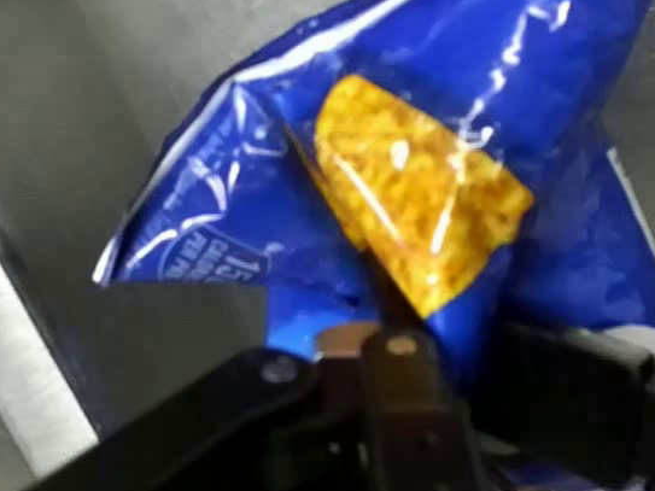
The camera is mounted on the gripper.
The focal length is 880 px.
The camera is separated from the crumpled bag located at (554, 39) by 131 millimeters.
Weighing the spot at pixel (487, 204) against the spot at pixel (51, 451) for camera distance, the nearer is the spot at pixel (487, 204).
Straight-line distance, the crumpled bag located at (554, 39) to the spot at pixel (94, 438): 148 millimeters.
